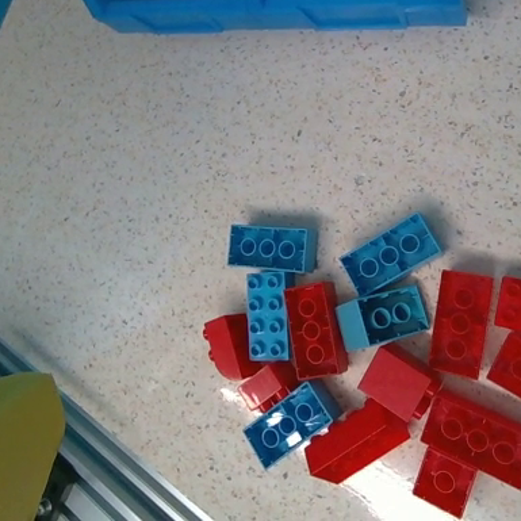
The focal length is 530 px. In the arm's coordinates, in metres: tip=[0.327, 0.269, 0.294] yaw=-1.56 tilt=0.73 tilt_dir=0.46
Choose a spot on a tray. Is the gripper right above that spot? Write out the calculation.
Tray: pixel (271, 11)
Where the gripper would land: (471, 328)
Error right in the picture ≈ -0.120 m
Error up in the picture ≈ 0.222 m
Picture right, in the arm's axes = (cos(yaw), sin(yaw)) = (cos(-1.56), sin(-1.56)) = (0.011, -1.000)
Picture up, in the arm's axes = (-sin(yaw), cos(yaw)) = (1.000, 0.011)
Move = error right × picture right + error up × picture up = -0.120 × (0.011, -1.000) + 0.222 × (1.000, 0.011) = (0.221, 0.122) m
Target = tip + move = (0.327, 0.269) + (0.221, 0.122) = (0.548, 0.391) m
Length of the move = √(0.221² + 0.122²) = 0.252 m
Lined up (within 0.02 m)? 0.252 ≥ 0.02, so no
